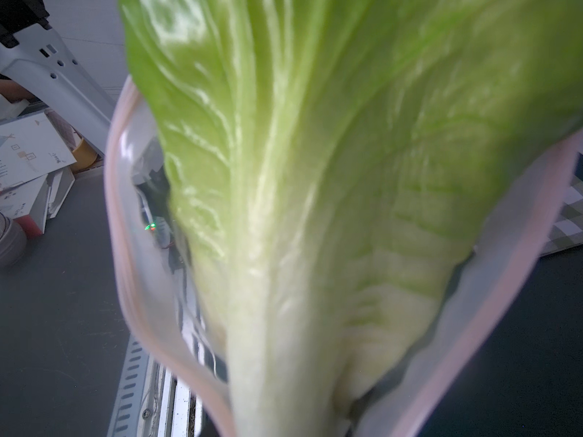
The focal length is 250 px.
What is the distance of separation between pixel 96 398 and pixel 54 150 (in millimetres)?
597

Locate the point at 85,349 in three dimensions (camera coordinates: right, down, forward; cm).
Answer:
(-34.0, 20.1, 41.2)

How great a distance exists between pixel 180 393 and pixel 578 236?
2.108 feet

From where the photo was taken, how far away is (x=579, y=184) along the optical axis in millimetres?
433

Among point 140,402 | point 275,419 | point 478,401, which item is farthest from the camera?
point 140,402

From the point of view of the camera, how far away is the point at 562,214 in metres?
0.406

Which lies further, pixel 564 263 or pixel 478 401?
pixel 564 263

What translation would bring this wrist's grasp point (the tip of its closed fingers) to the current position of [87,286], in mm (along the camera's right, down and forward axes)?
(-400, 75, 390)

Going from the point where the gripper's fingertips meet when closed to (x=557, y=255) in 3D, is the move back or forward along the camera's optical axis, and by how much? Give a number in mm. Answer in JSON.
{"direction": "forward", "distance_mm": 281}

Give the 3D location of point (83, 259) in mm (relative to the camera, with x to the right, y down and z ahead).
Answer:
(-445, 80, 531)

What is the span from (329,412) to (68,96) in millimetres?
388

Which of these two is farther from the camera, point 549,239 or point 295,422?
point 549,239

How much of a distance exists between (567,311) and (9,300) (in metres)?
0.954

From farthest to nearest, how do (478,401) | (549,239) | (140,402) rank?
1. (549,239)
2. (140,402)
3. (478,401)

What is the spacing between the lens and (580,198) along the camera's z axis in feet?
1.367

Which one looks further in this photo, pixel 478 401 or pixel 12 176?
pixel 12 176

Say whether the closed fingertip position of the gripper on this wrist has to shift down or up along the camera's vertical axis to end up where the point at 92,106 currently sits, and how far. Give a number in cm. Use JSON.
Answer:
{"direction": "up", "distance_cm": 17.6}

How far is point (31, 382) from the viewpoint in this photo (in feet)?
1.299

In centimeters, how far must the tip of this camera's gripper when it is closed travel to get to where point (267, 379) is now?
3.9

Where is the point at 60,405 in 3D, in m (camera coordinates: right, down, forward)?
(-0.337, 0.254, 0.368)

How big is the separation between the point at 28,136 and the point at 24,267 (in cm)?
30.6

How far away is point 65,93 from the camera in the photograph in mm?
281

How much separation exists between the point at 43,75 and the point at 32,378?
426 millimetres

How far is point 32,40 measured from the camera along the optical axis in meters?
0.249

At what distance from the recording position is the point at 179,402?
0.343 m

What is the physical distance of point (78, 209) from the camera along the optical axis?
2.071 feet

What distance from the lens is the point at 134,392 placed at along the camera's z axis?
0.359 m
